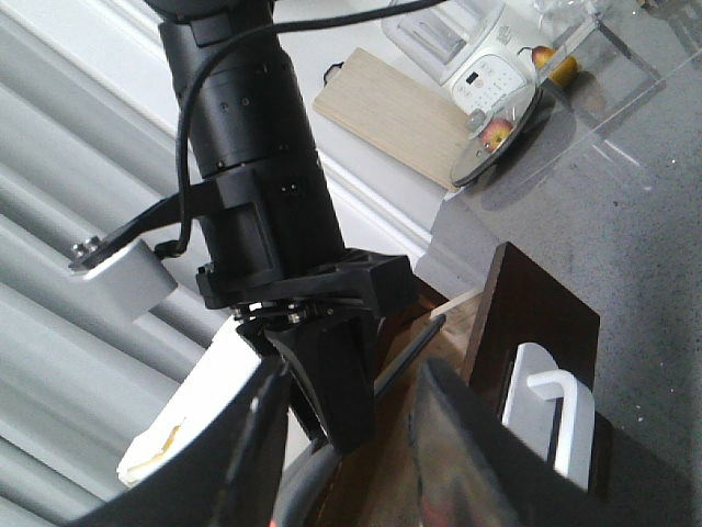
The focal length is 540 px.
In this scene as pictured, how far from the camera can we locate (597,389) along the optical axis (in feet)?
1.522

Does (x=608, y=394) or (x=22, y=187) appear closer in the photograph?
(x=608, y=394)

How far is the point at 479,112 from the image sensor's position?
3.493ft

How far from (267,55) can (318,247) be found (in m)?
0.084

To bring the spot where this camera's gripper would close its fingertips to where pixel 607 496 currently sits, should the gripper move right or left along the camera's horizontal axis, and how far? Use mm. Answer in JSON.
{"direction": "right", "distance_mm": 183}

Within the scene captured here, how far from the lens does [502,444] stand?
80 millimetres

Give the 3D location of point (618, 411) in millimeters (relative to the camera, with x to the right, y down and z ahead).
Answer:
(210, 133, 430)

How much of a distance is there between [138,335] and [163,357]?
0.163 ft

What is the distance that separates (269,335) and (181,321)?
67.0 cm

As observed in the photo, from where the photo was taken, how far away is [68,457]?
677mm

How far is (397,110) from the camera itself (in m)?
1.295

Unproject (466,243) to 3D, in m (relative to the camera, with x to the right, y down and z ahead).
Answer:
(0.198, 0.003, 0.930)

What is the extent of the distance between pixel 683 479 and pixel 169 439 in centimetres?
32.8

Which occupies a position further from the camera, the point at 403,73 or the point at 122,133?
the point at 403,73

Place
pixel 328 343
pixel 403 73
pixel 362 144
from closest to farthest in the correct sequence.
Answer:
pixel 328 343, pixel 362 144, pixel 403 73

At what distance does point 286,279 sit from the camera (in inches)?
8.71

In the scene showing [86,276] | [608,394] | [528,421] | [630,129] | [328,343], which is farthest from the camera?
[630,129]

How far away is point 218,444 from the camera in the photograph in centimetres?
7.8

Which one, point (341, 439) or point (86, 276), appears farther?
point (341, 439)

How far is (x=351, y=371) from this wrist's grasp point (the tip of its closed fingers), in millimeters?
136

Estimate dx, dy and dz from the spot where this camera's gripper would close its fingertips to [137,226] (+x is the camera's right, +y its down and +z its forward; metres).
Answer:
(-0.080, -0.039, 0.089)

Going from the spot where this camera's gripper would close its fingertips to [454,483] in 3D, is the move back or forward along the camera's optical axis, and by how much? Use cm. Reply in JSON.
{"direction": "back", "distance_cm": 3.4}

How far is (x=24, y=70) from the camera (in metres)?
0.909

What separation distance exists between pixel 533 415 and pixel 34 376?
2.299 ft

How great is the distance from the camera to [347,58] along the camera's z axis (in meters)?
1.348

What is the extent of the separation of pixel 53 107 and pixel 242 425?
0.993 m

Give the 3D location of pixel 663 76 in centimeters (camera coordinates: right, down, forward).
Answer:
(40.2, -21.3, 70.6)
